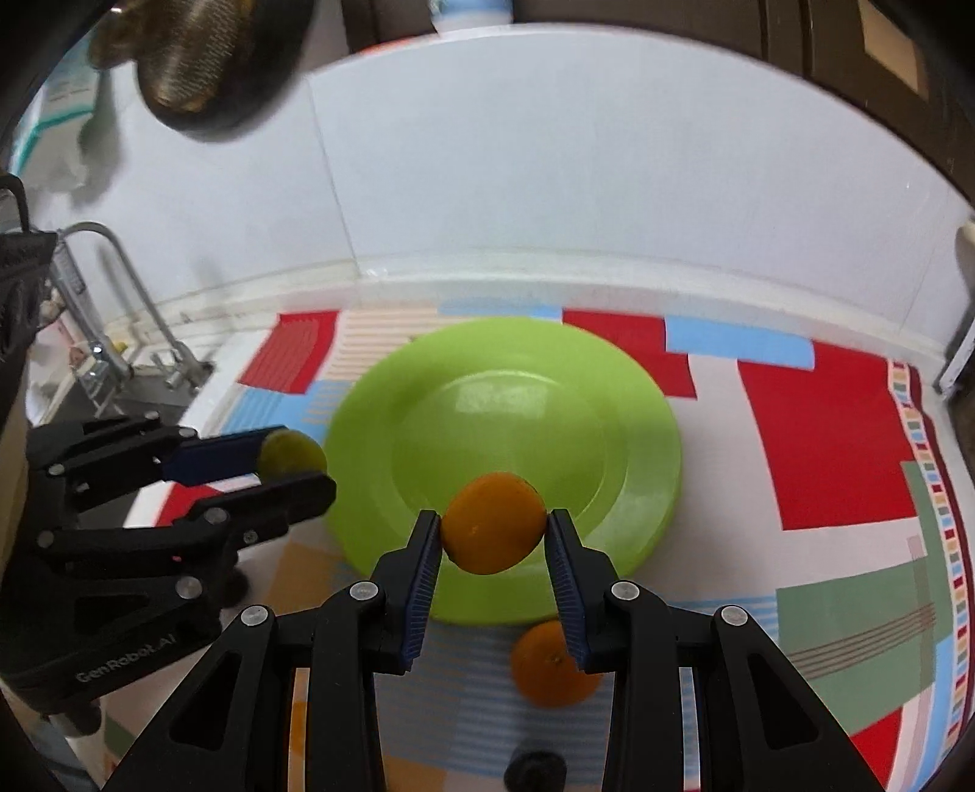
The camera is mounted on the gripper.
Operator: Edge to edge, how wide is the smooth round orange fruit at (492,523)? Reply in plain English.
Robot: Somewhere near 3.3 centimeters.
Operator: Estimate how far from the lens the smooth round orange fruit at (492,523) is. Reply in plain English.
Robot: Depth: 10.5 centimeters.
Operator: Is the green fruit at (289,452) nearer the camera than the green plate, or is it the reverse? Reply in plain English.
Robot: I'd say the green fruit.
